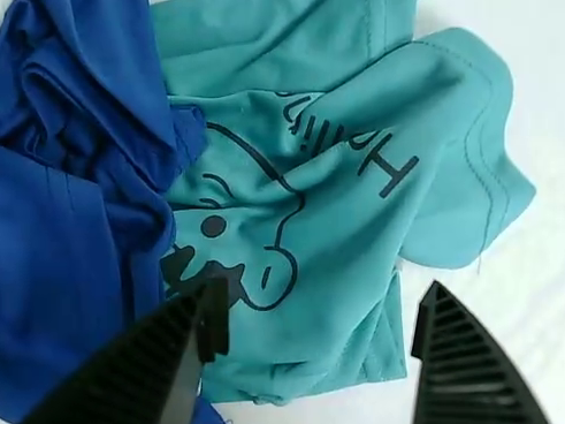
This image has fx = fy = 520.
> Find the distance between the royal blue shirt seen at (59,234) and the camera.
19.3 cm
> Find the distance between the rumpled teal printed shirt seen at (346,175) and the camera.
19.1 cm
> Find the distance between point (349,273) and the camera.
18.9 cm
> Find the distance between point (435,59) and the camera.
19.3 cm
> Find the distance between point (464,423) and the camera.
8.4 cm
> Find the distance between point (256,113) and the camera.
21.8 cm
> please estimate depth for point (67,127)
20.6 cm
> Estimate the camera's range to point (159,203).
19.6 cm
